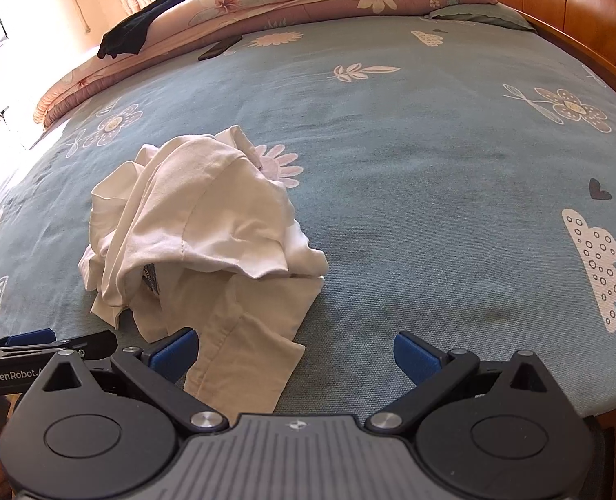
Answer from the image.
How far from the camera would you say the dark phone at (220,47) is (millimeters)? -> 738 millimeters
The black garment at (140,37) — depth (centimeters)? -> 72.6 centimeters
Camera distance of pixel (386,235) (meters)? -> 0.248 meters
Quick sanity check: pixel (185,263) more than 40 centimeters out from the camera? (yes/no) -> no
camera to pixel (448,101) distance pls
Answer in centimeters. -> 36.0 centimeters
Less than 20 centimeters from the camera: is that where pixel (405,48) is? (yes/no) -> no
